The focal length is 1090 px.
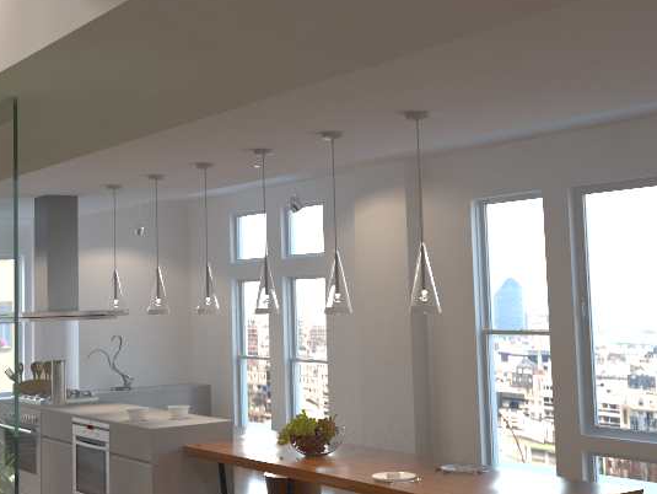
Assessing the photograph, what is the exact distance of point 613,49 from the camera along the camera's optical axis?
411 centimetres

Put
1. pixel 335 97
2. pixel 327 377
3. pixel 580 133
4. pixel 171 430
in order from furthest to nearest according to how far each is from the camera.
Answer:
pixel 327 377, pixel 580 133, pixel 171 430, pixel 335 97

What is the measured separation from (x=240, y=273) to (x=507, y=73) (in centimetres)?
691

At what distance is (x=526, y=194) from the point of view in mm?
7949

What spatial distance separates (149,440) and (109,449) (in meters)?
0.62

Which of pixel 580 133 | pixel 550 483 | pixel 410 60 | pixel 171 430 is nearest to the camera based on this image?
pixel 410 60

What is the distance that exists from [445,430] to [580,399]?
1407 mm

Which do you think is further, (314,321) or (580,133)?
(314,321)

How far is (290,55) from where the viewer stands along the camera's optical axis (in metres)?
2.85

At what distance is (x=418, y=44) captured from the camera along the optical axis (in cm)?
277

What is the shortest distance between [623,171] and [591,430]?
1763 mm

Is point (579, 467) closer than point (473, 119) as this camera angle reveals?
No

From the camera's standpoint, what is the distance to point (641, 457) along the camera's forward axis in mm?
7059

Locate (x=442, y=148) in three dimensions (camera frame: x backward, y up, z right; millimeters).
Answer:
(-8141, 741, 853)

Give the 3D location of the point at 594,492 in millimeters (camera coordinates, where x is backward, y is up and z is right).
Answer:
(-5097, -1119, 1219)

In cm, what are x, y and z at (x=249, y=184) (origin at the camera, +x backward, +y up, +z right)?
(-1036, 59, -75)

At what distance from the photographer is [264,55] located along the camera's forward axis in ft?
9.32

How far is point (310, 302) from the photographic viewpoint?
10.3 meters

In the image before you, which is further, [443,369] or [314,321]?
[314,321]

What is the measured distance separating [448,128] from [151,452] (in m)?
2.80

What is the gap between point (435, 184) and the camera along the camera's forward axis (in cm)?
866

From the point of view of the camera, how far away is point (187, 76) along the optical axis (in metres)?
3.08

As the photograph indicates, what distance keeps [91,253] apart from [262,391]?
2.31m
